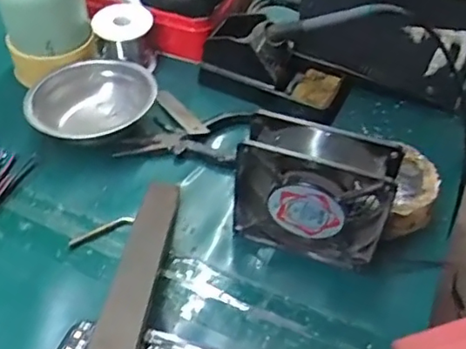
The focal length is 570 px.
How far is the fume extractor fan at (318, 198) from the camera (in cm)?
46.6
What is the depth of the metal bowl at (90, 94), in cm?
58.5
